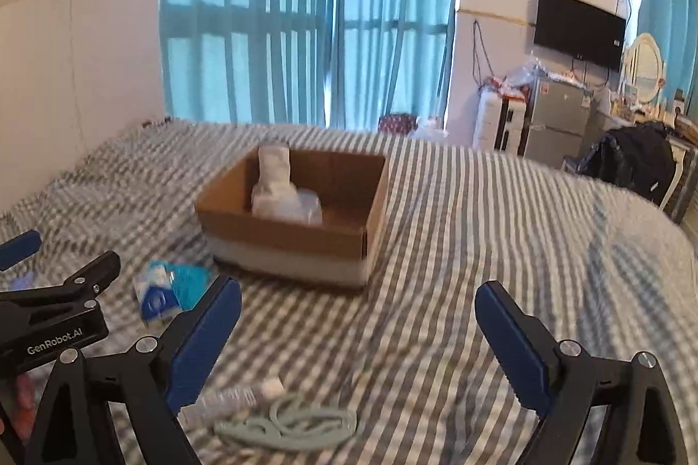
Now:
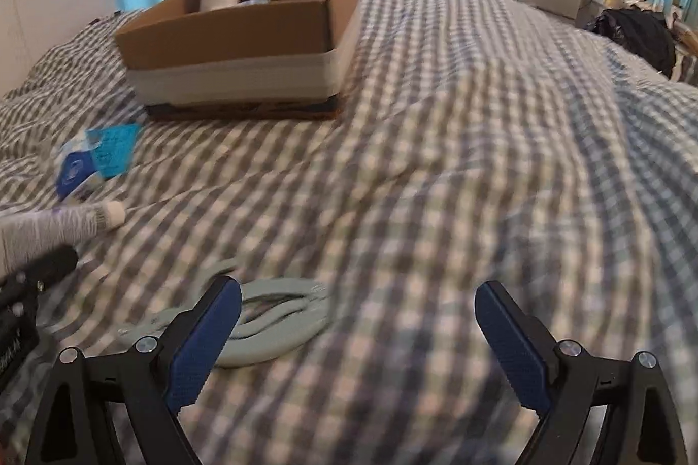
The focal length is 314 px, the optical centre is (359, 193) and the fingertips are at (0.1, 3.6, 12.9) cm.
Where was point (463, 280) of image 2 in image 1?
[435, 415]
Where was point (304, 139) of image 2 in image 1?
[341, 313]
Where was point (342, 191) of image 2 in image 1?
[366, 358]
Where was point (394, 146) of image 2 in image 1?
[401, 332]
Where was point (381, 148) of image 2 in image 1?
[393, 334]
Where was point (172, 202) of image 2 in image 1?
[249, 348]
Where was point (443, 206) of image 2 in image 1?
[427, 372]
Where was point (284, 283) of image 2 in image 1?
[328, 410]
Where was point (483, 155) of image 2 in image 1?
[458, 337]
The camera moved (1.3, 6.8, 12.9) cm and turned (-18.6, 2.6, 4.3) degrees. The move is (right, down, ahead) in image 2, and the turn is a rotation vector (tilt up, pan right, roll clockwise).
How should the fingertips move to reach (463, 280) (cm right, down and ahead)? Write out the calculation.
Match in image 1: (435, 415)
Lens distortion: too large to triangulate
Depth by eye ≈ 15.9 cm
Right of the camera ≈ 5.7 cm
Down from the camera ≈ 4.7 cm
From the fingertips = (right, down, depth) − fingertips = (5.7, 4.7, 15.9) − (0.1, 3.6, 12.9) = (5.6, 1.1, 3.0) cm
Is that point where the fingertips would close? no
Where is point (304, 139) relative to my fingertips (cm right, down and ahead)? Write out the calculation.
Match in image 1: (341, 313)
Lens distortion: too large to triangulate
Depth by eye ≈ 25.1 cm
Right of the camera = (x − centre x) × depth / focal length = (304 − 359) × 25.1 / 314 = -4.4 cm
Down from the camera = (y − centre y) × depth / focal length = (139 − 193) × 25.1 / 314 = -4.3 cm
From the fingertips = (right, down, depth) − fingertips = (-4.4, -4.3, 25.1) − (0.1, 3.6, 12.9) = (-4.5, -7.9, 12.2) cm
Is that point where the fingertips would close? no
